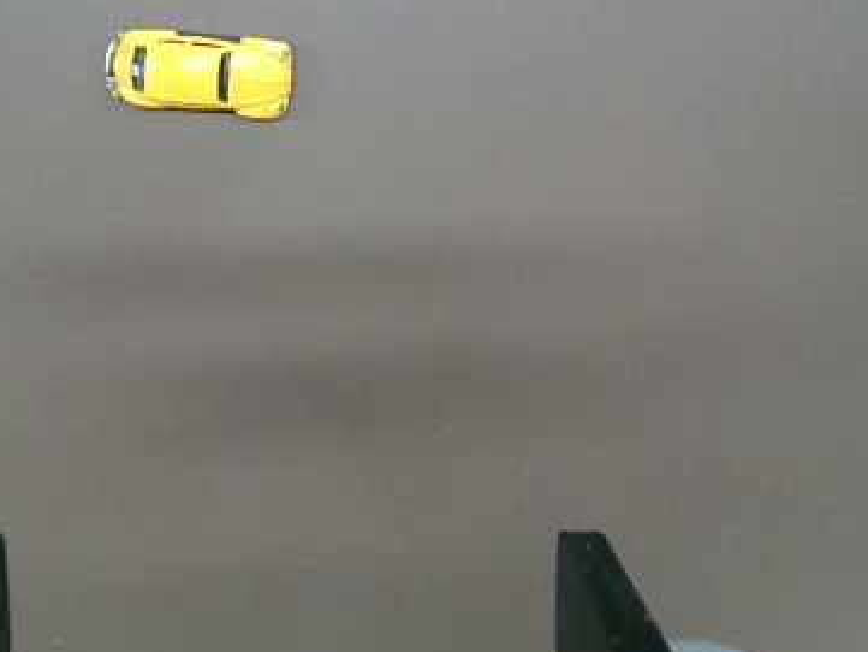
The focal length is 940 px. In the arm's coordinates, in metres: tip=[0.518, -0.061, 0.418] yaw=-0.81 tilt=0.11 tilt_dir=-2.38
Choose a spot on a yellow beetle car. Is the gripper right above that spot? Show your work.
Yellow beetle car: pixel (200, 73)
Where the gripper would land: (327, 160)
Error right in the picture ≈ -0.074 m
Error up in the picture ≈ 0.058 m
Picture right, in the arm's axes = (cos(yaw), sin(yaw)) = (cos(-0.81), sin(-0.81)) = (0.689, -0.724)
Picture up, in the arm's axes = (-sin(yaw), cos(yaw)) = (0.724, 0.689)
Move = error right × picture right + error up × picture up = -0.074 × (0.689, -0.724) + 0.058 × (0.724, 0.689) = (-0.009, 0.094) m
New position = tip + move = (0.518, -0.061) + (-0.009, 0.094) = (0.509, 0.033) m
Length of the move = √((-0.009)² + 0.094²) = 0.094 m
Lined up (within 0.02 m)? 0.094 ≥ 0.02, so no
